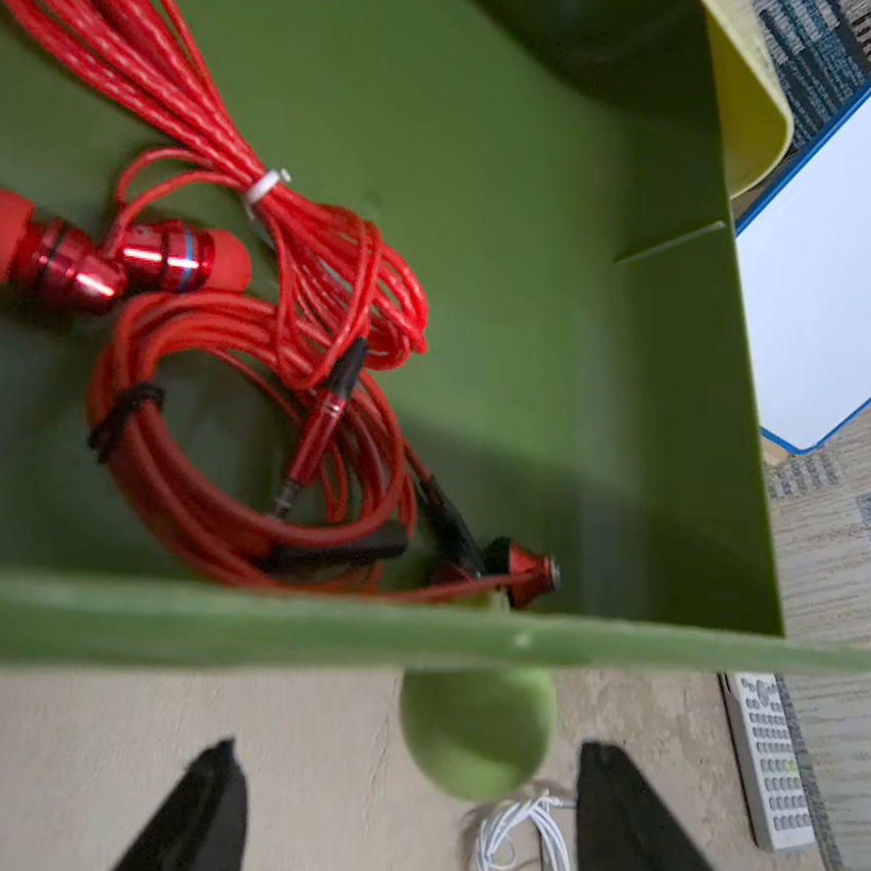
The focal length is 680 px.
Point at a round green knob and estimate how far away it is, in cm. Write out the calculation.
Location: (477, 735)
Endpoints: (404, 738), (553, 733)
Apparent size = sqrt((553 - 404)^2 + (738 - 733)^2) = 149 px
Physical size ≈ 2.1 cm
Distance from the camera = focal length * physical size / apparent size = 680 * 2.1 / 149 = 9.6 cm
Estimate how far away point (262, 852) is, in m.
0.238
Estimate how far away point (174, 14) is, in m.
0.125
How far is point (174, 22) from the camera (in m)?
0.124
